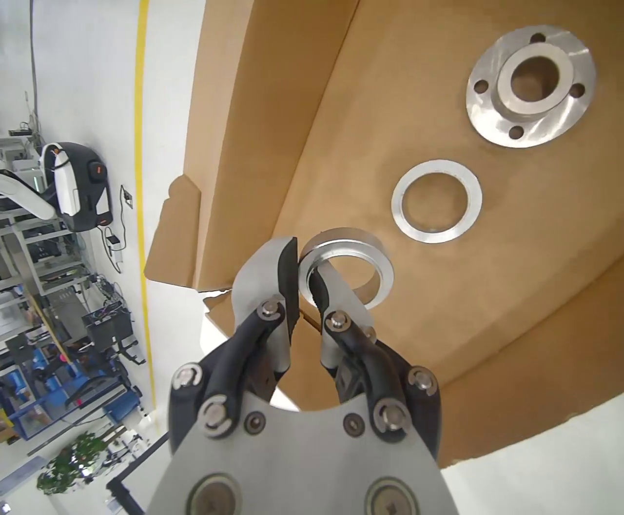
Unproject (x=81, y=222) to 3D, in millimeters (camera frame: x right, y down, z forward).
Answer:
(-1927, -336, 1912)

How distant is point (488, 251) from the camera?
0.139m

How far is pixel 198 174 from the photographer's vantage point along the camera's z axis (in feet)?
1.169

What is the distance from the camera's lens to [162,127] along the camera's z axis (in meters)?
1.355

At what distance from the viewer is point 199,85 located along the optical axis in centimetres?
29.6

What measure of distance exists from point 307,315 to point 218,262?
10.0 cm

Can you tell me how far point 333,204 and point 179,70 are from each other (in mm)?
1500

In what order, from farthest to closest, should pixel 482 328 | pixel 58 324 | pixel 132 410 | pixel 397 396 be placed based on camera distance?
pixel 132 410 > pixel 58 324 > pixel 482 328 > pixel 397 396

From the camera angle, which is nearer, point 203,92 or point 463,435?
point 463,435

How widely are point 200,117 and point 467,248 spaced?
0.345 m

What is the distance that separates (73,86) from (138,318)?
2.358 m

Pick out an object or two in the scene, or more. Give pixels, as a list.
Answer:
- flat metal ring (436,200)
- thick metal ring (379,272)

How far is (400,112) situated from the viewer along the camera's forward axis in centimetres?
14.1

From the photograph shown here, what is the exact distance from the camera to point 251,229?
21.1cm

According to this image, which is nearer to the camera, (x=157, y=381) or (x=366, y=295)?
(x=366, y=295)

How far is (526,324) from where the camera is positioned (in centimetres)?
13.8

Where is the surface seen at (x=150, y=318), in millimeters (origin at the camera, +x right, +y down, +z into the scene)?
(-1701, 636, 2518)

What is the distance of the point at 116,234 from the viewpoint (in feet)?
7.304
